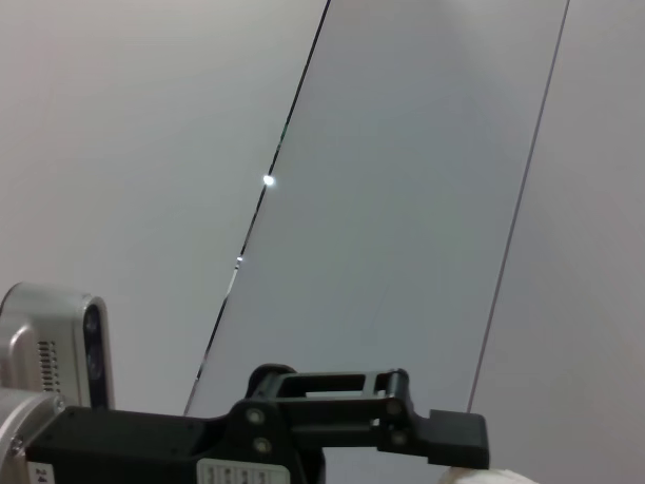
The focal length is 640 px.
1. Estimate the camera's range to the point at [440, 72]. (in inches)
It's about 29.7 in away.
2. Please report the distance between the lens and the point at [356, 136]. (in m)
0.810 m or so.
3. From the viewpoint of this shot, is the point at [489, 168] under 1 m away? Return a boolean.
True
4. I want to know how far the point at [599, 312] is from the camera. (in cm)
Somewhere near 50.8 cm.
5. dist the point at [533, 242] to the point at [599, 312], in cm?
9.6 cm
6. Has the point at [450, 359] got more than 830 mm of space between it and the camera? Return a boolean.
False
